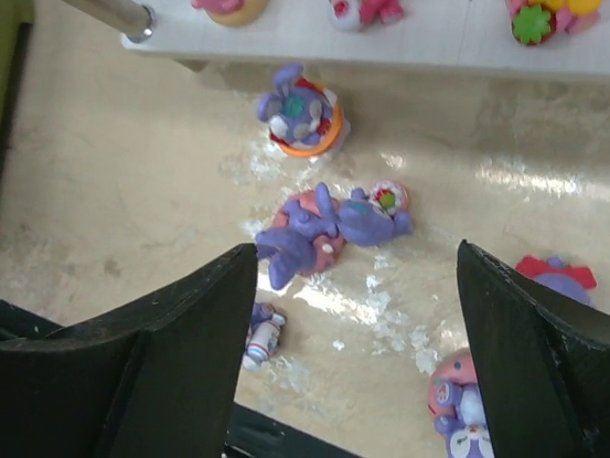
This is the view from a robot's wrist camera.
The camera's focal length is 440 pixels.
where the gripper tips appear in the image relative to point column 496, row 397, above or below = above
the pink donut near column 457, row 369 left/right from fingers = 6.3 centimeters right
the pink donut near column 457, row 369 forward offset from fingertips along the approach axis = 1.0 centimeters
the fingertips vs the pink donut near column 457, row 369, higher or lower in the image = higher
